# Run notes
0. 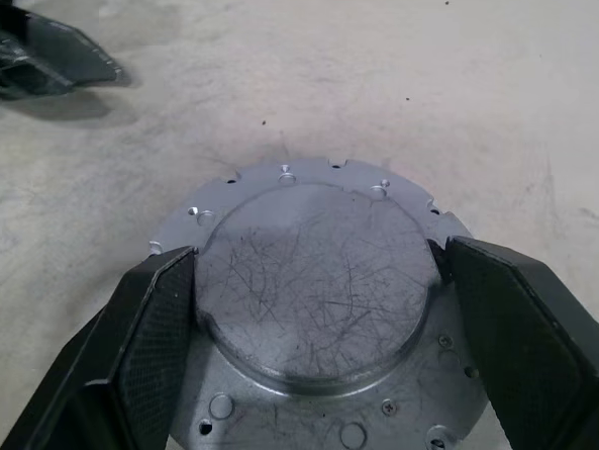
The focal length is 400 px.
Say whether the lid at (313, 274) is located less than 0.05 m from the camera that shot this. no
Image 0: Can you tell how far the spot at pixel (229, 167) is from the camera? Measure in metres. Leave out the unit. 0.17
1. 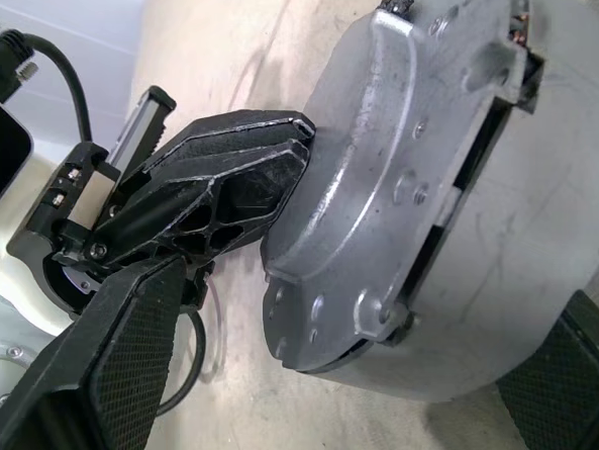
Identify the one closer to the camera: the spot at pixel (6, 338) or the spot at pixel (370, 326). spot at pixel (370, 326)
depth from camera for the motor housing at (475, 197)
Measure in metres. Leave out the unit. 0.06
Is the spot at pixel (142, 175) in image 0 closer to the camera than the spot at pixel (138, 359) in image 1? no
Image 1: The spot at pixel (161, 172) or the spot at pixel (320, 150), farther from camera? spot at pixel (161, 172)
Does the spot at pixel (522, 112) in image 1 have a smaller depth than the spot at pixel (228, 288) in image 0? yes
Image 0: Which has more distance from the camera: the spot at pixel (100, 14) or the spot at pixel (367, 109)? spot at pixel (100, 14)
